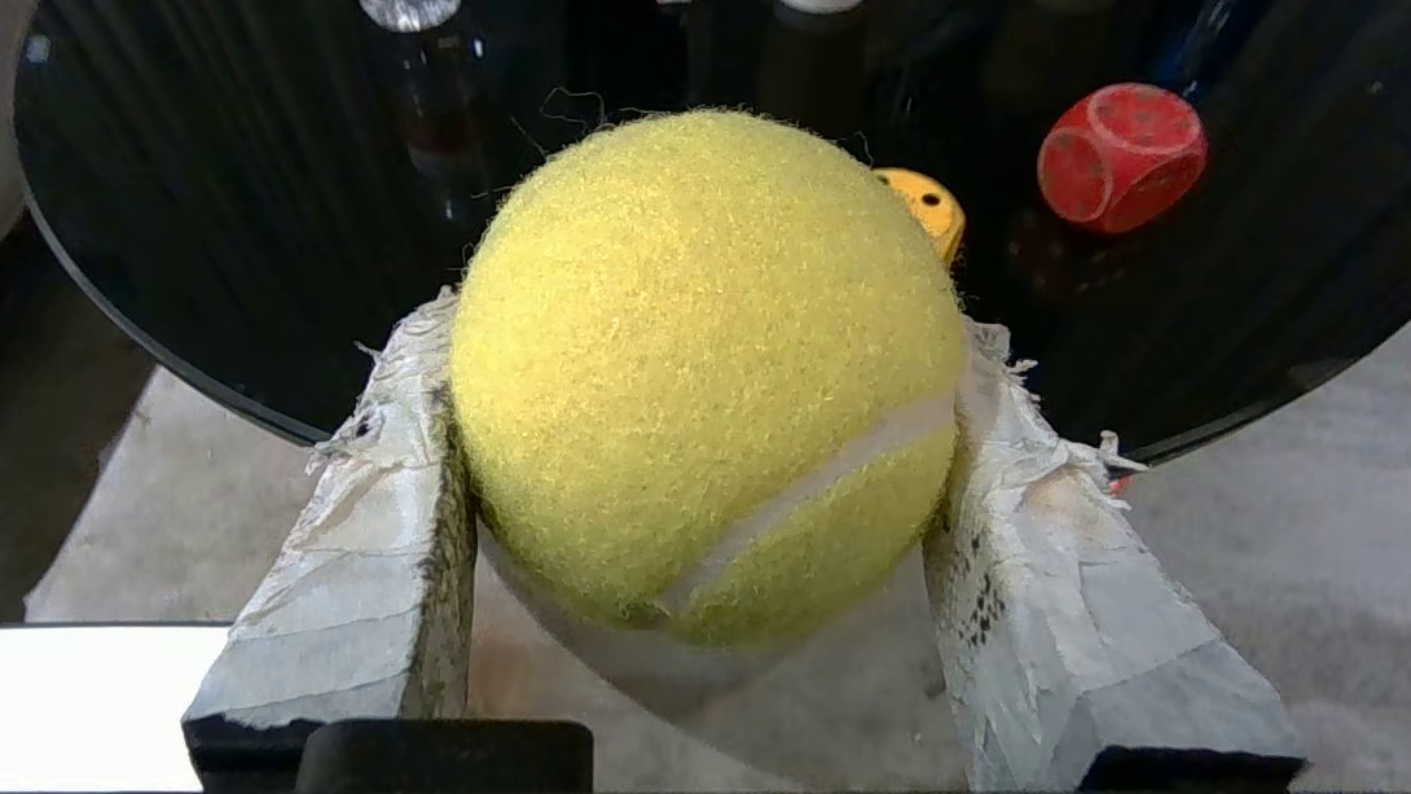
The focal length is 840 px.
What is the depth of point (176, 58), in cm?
51.8
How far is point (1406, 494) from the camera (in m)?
0.76
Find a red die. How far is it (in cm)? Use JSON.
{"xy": [1121, 156], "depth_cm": 35.5}
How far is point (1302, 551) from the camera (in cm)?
73.3
